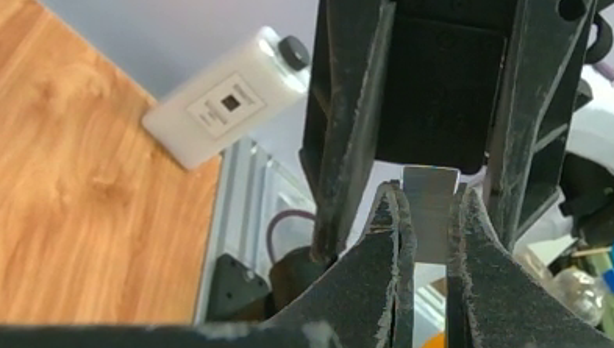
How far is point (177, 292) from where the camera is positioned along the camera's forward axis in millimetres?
648

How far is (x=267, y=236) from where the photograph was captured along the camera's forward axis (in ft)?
2.636

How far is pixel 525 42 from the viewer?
0.566 ft

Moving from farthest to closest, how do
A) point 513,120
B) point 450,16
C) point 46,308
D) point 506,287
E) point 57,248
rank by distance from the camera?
point 57,248 → point 46,308 → point 450,16 → point 513,120 → point 506,287

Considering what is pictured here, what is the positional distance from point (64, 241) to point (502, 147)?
47.9 cm

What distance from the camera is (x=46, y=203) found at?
583 mm

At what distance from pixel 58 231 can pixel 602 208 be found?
0.435 metres

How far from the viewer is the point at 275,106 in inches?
27.10

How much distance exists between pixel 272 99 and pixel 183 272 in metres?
0.183

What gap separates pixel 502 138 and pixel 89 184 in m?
0.520

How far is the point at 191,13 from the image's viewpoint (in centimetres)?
77.6

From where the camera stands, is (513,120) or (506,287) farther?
(513,120)

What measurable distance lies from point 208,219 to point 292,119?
200mm

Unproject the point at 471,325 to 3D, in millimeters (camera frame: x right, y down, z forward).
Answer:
(18, 17, 73)

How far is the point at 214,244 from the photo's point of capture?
0.727 m

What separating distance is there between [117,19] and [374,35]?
25.72 inches

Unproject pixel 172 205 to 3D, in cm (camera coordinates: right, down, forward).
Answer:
(-12.8, 2.9, 70.7)

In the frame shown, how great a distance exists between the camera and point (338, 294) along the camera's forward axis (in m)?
0.087

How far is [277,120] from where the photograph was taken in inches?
34.55

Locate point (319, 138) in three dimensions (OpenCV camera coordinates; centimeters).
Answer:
(0.4, -1.1, 20.8)

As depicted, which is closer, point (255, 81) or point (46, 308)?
point (46, 308)

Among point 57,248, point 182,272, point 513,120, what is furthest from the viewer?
point 182,272

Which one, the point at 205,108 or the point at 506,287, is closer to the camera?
the point at 506,287
